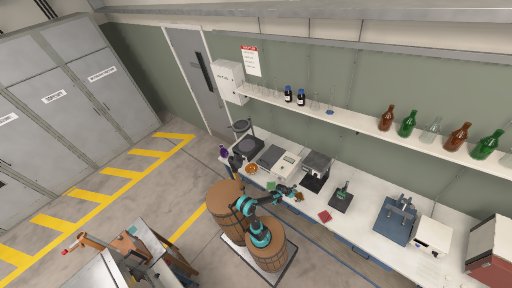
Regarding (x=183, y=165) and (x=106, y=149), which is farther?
(x=106, y=149)

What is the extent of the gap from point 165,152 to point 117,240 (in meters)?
2.487

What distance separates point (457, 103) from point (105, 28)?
16.819 feet

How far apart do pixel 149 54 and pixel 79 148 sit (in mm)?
2087

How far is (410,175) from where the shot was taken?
5.387 feet

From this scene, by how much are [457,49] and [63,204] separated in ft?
17.032

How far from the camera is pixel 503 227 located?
1173 millimetres

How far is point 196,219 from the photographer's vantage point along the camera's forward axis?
109.83 inches

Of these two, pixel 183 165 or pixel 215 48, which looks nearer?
pixel 215 48

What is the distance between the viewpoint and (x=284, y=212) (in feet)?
8.012

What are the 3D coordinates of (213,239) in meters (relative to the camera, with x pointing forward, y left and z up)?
(2.555, 0.551, -1.238)

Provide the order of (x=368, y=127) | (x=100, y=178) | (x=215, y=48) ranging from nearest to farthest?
(x=368, y=127) < (x=215, y=48) < (x=100, y=178)

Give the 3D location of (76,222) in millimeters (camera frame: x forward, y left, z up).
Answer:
(3095, 2820, -1233)

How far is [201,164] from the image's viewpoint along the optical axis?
3510mm

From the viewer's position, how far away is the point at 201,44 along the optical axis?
233.4 cm

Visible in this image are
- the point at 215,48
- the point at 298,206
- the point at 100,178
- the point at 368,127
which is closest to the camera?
the point at 368,127

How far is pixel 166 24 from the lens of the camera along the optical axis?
8.234 ft

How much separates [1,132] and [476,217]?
544.2 centimetres

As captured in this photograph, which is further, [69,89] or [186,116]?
[186,116]

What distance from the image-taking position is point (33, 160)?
3.112 meters

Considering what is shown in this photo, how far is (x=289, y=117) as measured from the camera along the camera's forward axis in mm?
2152

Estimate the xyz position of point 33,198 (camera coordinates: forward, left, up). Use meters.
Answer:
(3.282, 3.707, -0.908)

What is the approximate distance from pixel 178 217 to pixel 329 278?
208.3 centimetres
